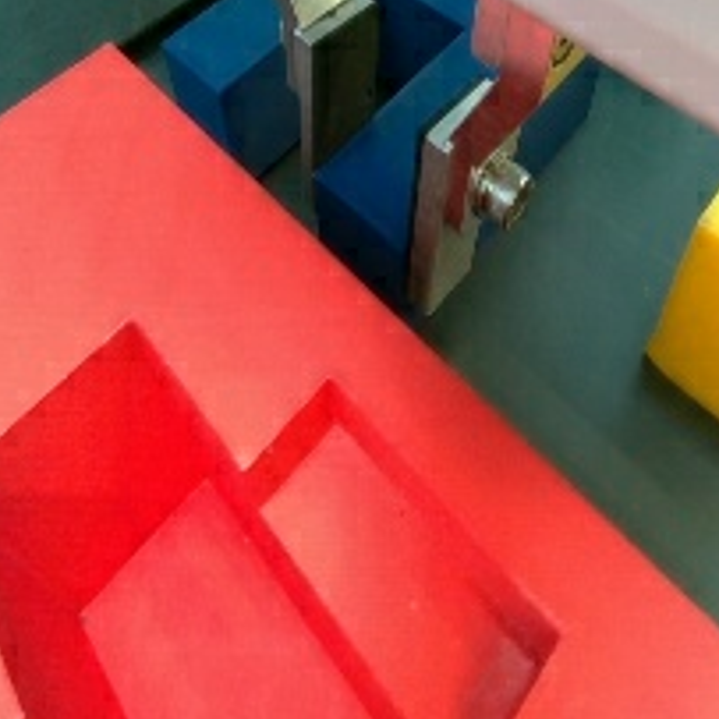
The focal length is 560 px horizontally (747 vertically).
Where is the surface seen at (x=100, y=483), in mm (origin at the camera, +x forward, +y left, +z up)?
(106, 50, -18)

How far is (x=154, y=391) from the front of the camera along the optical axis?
10.5 cm

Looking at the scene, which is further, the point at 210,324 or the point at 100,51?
the point at 100,51

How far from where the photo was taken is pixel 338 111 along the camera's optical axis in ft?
0.531

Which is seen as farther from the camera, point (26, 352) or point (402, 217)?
point (402, 217)

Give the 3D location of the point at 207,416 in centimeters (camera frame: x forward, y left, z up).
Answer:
(8.4, 2.3, -0.6)

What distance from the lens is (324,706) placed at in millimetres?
108

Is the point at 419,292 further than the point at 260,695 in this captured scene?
Yes

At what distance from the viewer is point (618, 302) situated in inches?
6.15

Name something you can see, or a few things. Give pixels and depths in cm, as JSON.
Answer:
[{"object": "board", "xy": [118, 274], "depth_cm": 9.8}]

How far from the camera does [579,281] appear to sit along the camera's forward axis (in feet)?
0.526

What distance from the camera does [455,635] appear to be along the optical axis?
3.03 inches

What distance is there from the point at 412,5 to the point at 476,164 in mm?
90

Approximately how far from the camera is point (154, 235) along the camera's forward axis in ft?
0.333

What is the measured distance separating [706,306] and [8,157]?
0.508 ft

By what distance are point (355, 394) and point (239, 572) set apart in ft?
0.181

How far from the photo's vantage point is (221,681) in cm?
11.2

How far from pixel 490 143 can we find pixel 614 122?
9.9 cm
